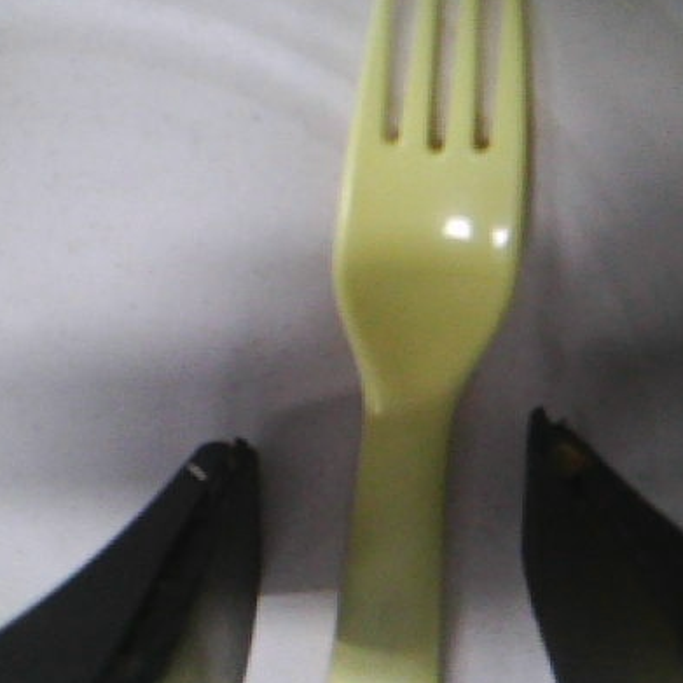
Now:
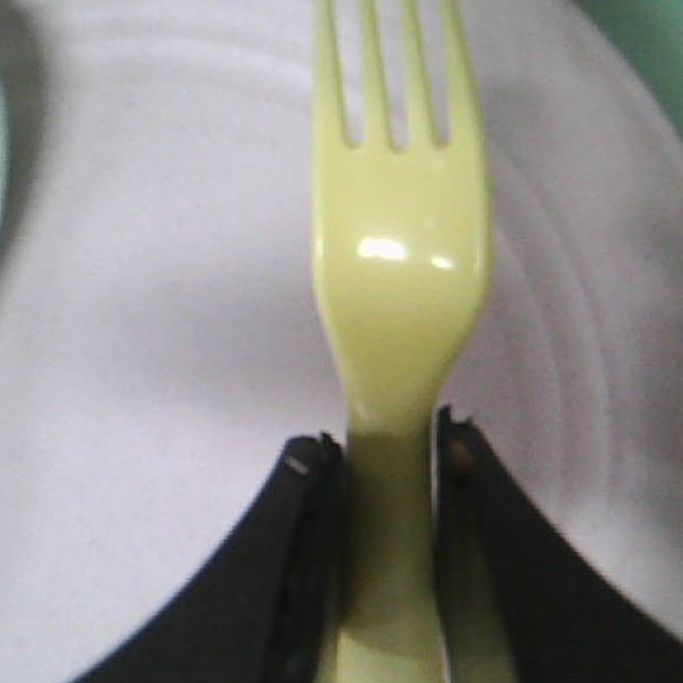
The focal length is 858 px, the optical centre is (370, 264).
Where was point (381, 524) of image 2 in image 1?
moved
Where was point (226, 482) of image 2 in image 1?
hidden
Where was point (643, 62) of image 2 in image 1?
out of view
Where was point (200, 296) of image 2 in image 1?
[105, 349]
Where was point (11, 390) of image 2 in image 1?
out of view
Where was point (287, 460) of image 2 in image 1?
on the gripper
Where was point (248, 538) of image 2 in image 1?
on the gripper
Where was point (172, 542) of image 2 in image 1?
hidden
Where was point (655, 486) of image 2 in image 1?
out of view
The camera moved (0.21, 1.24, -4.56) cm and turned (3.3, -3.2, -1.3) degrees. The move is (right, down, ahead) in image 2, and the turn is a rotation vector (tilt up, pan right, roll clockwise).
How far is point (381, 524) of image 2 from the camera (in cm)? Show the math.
Same point in image 1: it moved, so can't triangulate
Estimated depth ≈ 10.7 cm
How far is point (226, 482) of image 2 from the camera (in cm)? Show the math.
Same point in image 1: hidden, so can't triangulate
Estimated depth ≈ 17.6 cm
